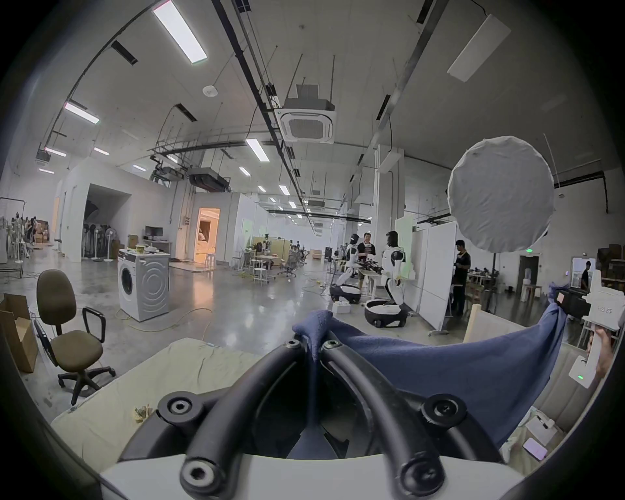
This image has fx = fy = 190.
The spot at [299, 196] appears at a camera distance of 781 cm.
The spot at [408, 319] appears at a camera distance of 298 cm.
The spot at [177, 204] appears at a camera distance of 596 cm.
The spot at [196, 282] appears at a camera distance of 411 cm.
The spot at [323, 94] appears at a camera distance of 385 cm.
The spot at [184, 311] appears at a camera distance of 236 cm.
